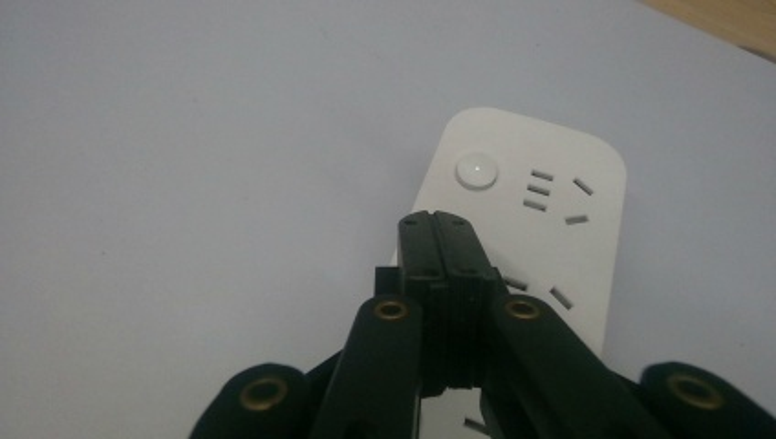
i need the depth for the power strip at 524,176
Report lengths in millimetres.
About 138 millimetres from the camera.
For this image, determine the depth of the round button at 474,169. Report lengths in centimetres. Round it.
Roughly 14 centimetres from the viewpoint.
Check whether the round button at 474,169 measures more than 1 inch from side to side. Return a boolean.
false
